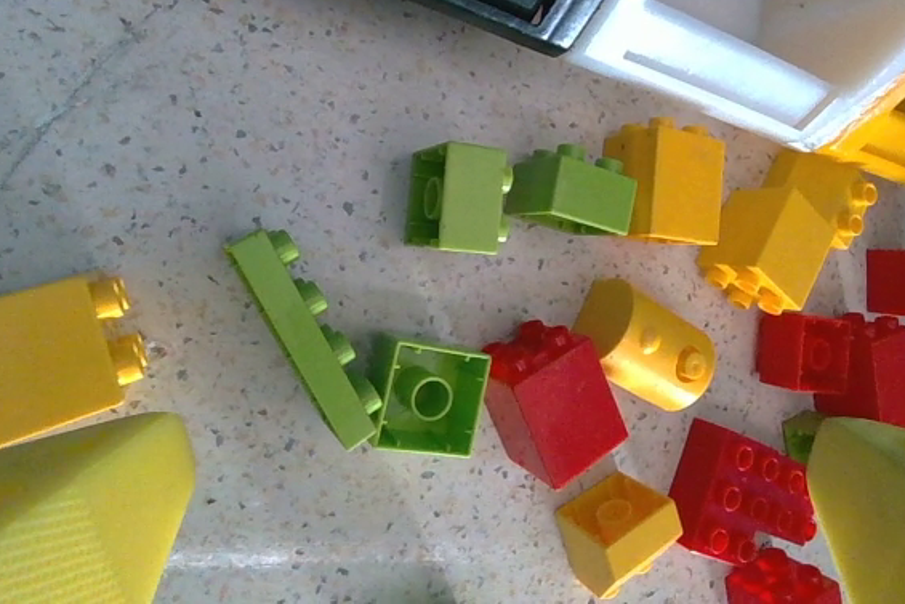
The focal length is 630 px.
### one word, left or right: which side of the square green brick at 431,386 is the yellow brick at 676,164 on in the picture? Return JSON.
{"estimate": "right"}

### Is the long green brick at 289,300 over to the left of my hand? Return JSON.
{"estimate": true}

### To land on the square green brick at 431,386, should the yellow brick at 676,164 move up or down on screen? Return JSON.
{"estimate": "down"}

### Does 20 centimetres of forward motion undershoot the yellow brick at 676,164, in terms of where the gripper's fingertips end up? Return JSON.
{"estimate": false}

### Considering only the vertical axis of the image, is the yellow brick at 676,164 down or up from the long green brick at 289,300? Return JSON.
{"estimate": "up"}

